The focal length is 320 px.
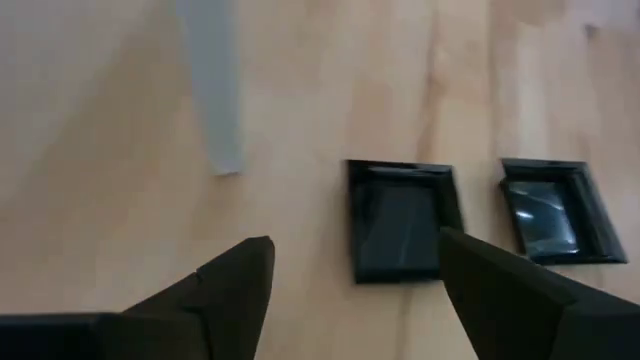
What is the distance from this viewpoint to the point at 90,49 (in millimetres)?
180

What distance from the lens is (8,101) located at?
0.160 metres

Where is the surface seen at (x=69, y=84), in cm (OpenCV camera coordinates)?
(-13.5, -5.3, 17.0)

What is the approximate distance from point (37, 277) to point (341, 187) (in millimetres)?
142

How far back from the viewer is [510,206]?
0.617ft

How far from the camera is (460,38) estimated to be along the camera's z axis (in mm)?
247

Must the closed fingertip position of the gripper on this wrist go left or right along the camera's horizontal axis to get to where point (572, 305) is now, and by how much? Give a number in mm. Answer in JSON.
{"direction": "right", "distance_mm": 35}

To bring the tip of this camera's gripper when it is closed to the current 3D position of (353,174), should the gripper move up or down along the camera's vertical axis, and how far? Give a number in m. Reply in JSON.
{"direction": "up", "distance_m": 0.024}

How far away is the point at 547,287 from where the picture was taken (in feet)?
0.210

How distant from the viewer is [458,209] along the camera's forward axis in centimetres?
17.8

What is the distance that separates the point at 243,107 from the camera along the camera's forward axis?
186 millimetres

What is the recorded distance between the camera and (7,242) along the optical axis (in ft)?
0.448

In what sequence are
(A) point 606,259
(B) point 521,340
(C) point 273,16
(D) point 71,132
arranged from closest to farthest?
1. (B) point 521,340
2. (D) point 71,132
3. (A) point 606,259
4. (C) point 273,16

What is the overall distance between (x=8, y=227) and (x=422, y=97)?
0.230 metres

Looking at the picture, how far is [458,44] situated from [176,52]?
199 mm

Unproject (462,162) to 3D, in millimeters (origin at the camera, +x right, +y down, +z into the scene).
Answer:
(88, -13, 202)

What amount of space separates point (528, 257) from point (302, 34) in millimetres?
192

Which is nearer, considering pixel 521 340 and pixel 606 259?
pixel 521 340

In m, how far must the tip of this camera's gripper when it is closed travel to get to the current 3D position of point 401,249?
0.064

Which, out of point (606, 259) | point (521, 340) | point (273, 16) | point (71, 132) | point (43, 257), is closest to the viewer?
point (521, 340)

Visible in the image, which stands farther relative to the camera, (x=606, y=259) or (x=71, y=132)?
(x=606, y=259)

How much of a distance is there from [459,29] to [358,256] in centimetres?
20.3

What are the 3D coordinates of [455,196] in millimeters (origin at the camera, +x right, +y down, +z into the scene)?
(74, 7, 180)

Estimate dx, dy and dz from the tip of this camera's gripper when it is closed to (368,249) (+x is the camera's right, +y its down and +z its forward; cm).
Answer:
(1.2, 1.3, 5.0)

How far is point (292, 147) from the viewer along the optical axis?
0.182 m

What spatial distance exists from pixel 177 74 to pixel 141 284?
11.6 centimetres
